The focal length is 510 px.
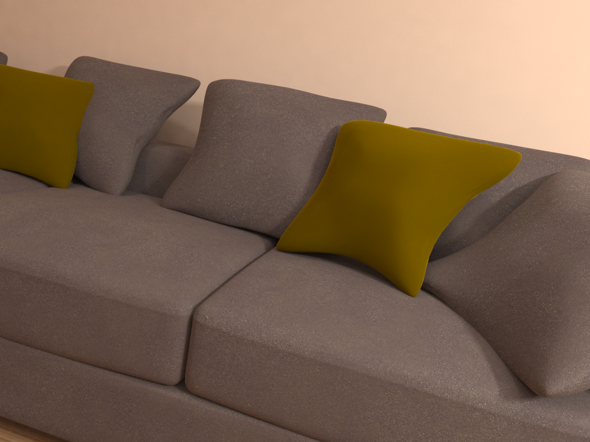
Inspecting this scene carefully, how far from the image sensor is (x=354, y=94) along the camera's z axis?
8.07 feet

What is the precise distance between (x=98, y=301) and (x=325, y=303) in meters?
0.58

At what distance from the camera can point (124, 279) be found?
130cm

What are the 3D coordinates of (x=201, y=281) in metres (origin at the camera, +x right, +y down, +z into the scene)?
(-0.25, 0.16, 1.38)

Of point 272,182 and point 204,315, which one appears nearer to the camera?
point 204,315

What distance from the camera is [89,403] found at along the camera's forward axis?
4.47 feet

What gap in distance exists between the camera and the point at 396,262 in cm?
150

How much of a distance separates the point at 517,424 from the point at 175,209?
142 cm

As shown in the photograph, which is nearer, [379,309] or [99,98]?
[379,309]

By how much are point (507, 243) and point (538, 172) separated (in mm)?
409

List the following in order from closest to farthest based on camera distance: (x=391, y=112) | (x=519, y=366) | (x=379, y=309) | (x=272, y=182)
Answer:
(x=519, y=366) < (x=379, y=309) < (x=272, y=182) < (x=391, y=112)

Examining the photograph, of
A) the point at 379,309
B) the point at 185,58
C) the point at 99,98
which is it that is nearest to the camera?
the point at 379,309

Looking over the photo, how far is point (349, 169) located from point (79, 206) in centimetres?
94

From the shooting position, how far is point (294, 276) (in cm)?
152

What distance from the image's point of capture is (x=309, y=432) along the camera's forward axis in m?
1.21

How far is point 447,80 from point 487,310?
137cm

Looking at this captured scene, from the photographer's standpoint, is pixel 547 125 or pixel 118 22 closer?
pixel 547 125

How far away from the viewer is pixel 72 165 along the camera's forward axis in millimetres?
2135

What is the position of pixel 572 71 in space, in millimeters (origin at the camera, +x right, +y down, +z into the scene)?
(1202, -650, 2214)

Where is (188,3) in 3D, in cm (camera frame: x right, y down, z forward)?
(-54, -110, 258)

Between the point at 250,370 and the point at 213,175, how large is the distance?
93cm

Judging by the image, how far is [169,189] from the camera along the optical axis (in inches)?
81.3

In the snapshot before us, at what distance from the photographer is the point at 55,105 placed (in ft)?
7.07
